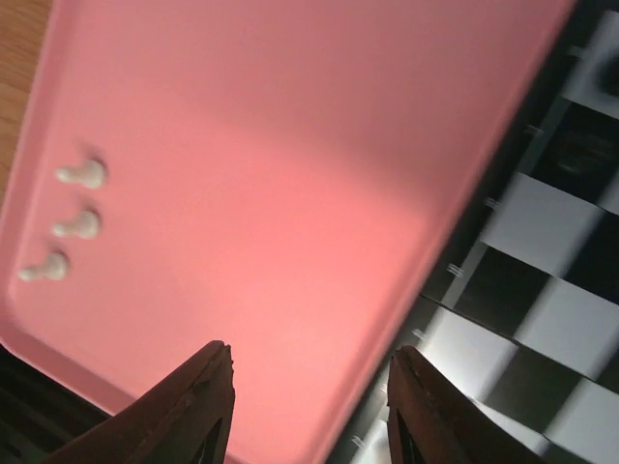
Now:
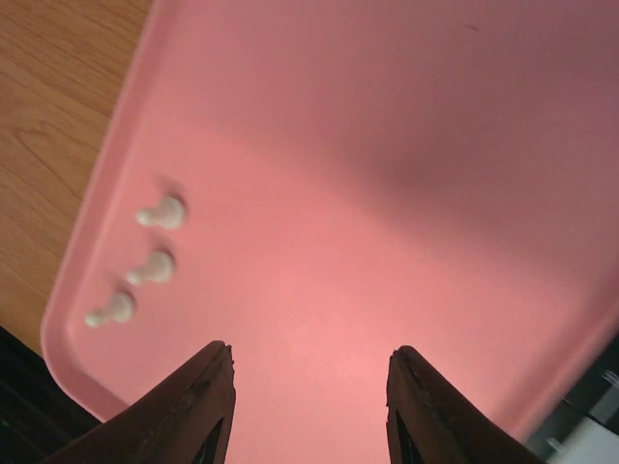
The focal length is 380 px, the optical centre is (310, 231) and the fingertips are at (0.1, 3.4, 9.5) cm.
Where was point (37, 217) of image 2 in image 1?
out of view
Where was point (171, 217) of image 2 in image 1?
[92, 177]
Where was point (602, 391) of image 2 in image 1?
[448, 281]
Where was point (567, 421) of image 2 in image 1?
[426, 313]
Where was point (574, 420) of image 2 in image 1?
[432, 310]
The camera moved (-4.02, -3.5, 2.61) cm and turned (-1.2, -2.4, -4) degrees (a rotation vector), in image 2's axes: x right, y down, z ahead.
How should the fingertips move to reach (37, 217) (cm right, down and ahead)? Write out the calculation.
Same point in image 1: out of view, so can't triangulate
Depth by eye ≈ 21.6 cm
Right of the camera ≈ -15.7 cm
Down from the camera ≈ -0.8 cm
Offset = (right, down, depth) − fingertips = (-15.7, -0.8, 21.6) − (0.1, 3.4, 9.5) = (-15.8, -4.2, 12.1) cm
Between the fingers? no
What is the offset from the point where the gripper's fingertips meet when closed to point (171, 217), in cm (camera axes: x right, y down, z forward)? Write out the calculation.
Same point in image 1: (92, 177)
Lens distortion: small
Without the rotation = (92, 177) rotated by (1.2, 2.4, 4) degrees = (116, 156)
Parallax in y = 156 − 217 = -61 px
Pixels from centre = 156 − 231 = -75 px
Depth = (focal length × move down − pixels from centre × move ahead) ÷ parallax = (380 × (-3.5) − (-75) × 2.61) ÷ (-61) = (-1330 − (-195.75)) ÷ (-61) = -1134.25 ÷ (-61) = 18.6 cm
Right of the camera = (x − centre x) × depth ÷ focal length = (171 − 310) × 18.6 ÷ 380 = -6.8 cm
Down from the camera = (y − centre y) × depth ÷ focal length = (217 − 231) × 18.6 ÷ 380 = -0.7 cm
Offset = (right, down, depth) − fingertips = (-6.8, -0.7, 18.6) − (0.1, 3.4, 9.5) = (-6.9, -4.1, 9.1) cm
Between the fingers? no
